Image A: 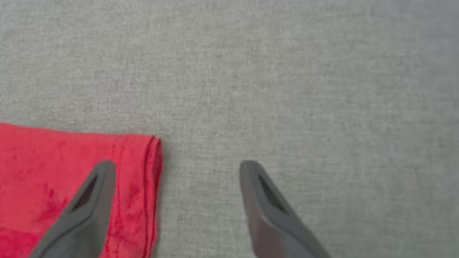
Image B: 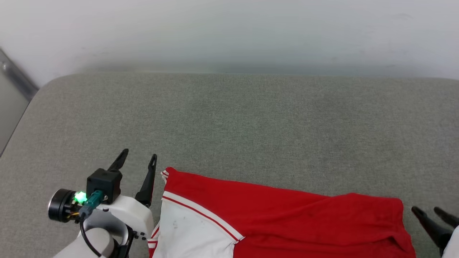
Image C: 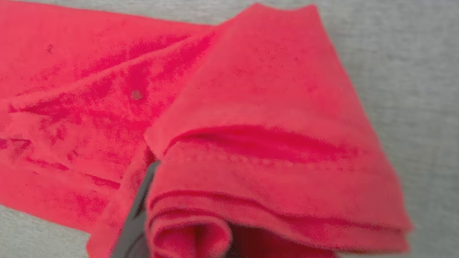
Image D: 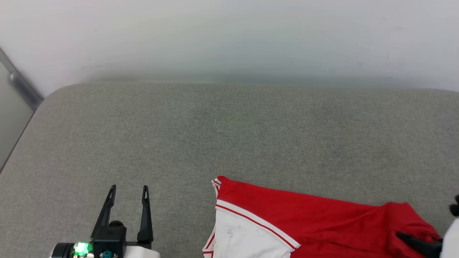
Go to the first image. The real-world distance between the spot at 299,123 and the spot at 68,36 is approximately 15.5cm.
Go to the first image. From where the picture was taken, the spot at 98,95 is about 17.8cm away.
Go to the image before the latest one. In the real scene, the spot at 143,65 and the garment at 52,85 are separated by 6.8cm, point to point.
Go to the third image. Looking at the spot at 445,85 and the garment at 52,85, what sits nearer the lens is the spot at 445,85.
